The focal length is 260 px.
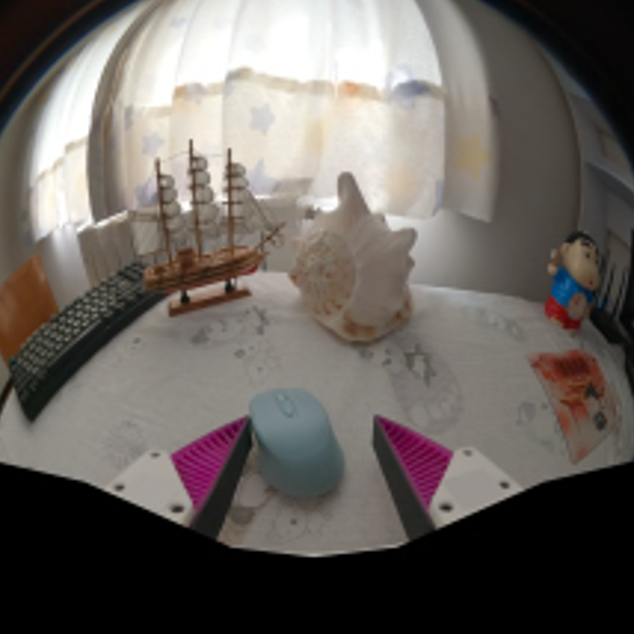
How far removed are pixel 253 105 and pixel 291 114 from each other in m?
0.100

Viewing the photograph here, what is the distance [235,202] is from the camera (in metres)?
0.308

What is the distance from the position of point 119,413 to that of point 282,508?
0.184 m

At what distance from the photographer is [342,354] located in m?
0.291

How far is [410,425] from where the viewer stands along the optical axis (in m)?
0.212

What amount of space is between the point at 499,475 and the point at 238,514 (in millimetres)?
166

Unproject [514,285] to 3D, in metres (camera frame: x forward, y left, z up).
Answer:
(0.635, -0.621, 0.101)

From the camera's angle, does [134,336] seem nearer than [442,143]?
Yes

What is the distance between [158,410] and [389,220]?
620 mm

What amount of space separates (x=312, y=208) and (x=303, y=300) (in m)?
0.307

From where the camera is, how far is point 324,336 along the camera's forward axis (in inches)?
12.43

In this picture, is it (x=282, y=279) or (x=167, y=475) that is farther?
(x=282, y=279)

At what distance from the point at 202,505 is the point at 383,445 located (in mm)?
94

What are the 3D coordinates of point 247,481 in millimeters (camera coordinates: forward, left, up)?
(162, 52, -124)

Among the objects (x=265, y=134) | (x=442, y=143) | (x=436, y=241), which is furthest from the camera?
(x=436, y=241)

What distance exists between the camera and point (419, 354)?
0.974 ft

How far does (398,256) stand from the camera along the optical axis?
0.271 meters

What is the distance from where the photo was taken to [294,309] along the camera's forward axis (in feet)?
1.194

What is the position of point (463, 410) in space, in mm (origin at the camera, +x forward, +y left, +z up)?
(223, -152, -95)

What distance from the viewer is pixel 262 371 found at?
0.859 ft

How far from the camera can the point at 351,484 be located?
0.165m

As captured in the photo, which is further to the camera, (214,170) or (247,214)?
(214,170)

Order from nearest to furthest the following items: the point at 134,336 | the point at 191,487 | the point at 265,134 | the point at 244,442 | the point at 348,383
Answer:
the point at 191,487 < the point at 244,442 < the point at 348,383 < the point at 134,336 < the point at 265,134
